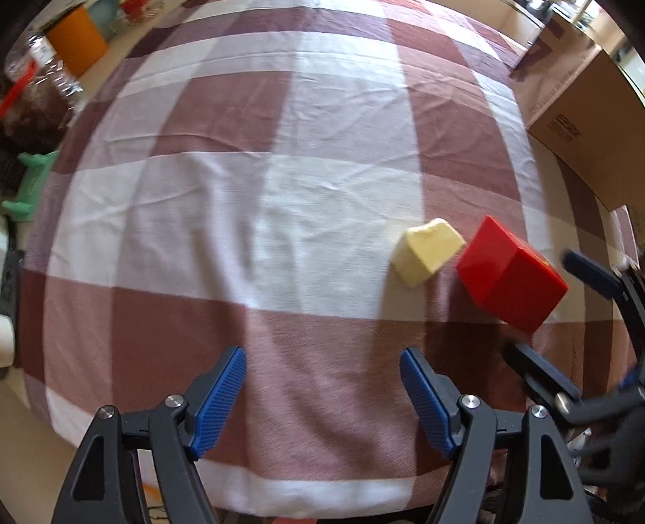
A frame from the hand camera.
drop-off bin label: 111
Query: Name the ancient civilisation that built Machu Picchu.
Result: Machu Picchu was built by the Inca, though their empire dates to the 15th century rather than ancient times.
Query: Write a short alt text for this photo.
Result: Black robot grippers with blue pads reach over a checked cloth with two small blocks on it.
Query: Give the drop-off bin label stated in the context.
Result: 111
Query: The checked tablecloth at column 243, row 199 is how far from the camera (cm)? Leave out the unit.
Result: 15.3
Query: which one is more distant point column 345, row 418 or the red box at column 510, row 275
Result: point column 345, row 418
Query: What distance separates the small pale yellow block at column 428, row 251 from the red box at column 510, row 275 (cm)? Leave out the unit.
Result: 4.3
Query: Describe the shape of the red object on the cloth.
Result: It is a chunky block with flat faces and straight edges, much like a cube.
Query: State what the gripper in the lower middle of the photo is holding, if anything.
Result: Nothing, its jaws are empty
